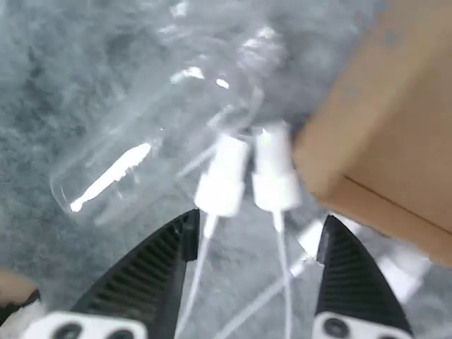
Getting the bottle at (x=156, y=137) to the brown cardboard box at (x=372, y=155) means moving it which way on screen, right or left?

Right.

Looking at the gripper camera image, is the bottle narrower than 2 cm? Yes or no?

No.

